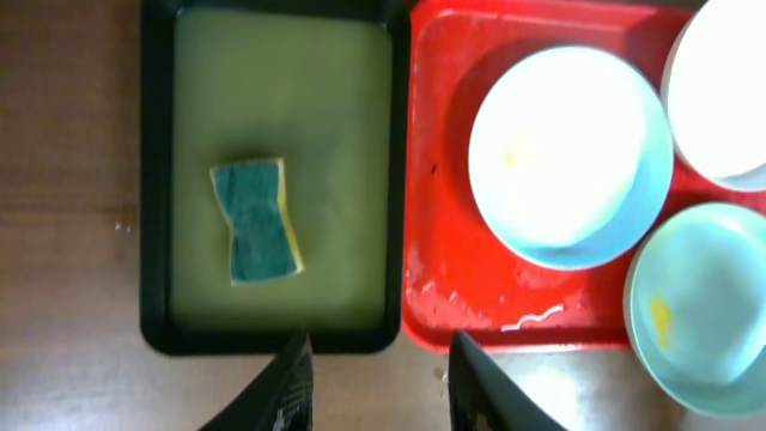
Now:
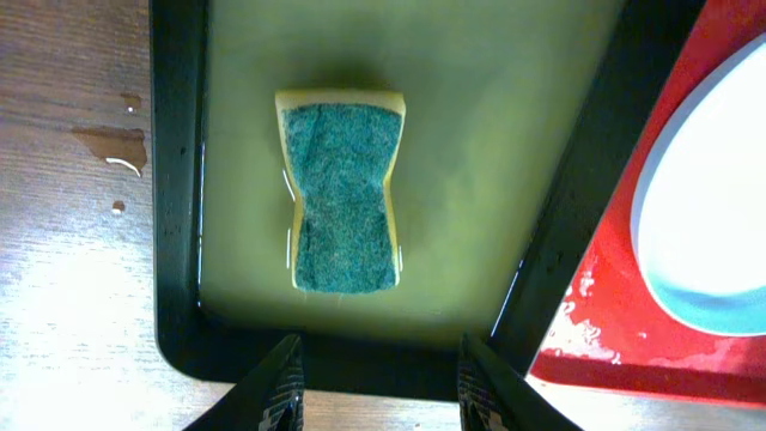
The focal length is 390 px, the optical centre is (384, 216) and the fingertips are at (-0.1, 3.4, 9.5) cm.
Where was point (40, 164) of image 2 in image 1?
[72, 236]
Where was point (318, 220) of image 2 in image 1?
[241, 234]
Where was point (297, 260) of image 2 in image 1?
[230, 262]
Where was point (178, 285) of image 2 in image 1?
[156, 296]
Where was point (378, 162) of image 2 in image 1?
[269, 192]
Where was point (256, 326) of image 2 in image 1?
[210, 328]
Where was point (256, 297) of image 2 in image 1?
[209, 306]
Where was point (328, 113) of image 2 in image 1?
[236, 168]
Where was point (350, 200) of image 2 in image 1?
[257, 217]
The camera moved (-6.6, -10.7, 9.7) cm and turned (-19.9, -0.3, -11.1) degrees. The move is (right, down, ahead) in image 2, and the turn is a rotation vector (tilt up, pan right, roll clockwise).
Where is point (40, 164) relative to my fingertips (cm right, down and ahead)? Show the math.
Match in image 1: (72, 236)
Lens distortion: small
Without the rotation = (72, 236) rotated by (19.9, 0.3, 11.1) degrees = (69, 32)
Disparity in y = 32 - 164 = -132 px
Pixels from centre = 32 - 216 = -184 px
Depth = (focal length · move down - pixels from centre · move ahead) / disparity = (390 · (-10.7) - (-184) · 9.7) / (-132) = (-4173 - (-1784.8)) / (-132) = -2388.2 / (-132) = 18.1 cm
Right of the camera ≈ -16.2 cm
Down from the camera ≈ -2.4 cm
Offset = (right, down, depth) - fingertips = (-16.2, -2.4, 18.1) - (-0.1, 3.4, 9.5) = (-16.1, -5.8, 8.6) cm
Would the fingertips close on that exact spot? no
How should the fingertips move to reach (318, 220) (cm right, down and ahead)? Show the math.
Match in image 1: (241, 234)
Lens distortion: small
Without the rotation = (241, 234) rotated by (19.9, 0.3, 11.1) degrees = (248, 66)
Disparity in y = 66 - 220 = -154 px
Pixels from centre = 66 - 216 = -150 px
Depth = (focal length · move down - pixels from centre · move ahead) / disparity = (390 · (-10.7) - (-150) · 9.7) / (-154) = (-4173 - (-1455)) / (-154) = -2718 / (-154) = 17.6 cm
Right of the camera = (x - centre x) · depth / focal length = (318 - 384) · 17.6 / 390 = -3.0 cm
Down from the camera = (y - centre y) · depth / focal length = (220 - 216) · 17.6 / 390 = 0.2 cm
Offset = (right, down, depth) - fingertips = (-3.0, 0.2, 17.6) - (-0.1, 3.4, 9.5) = (-2.9, -3.2, 8.1) cm
Would the fingertips close on that exact spot? no
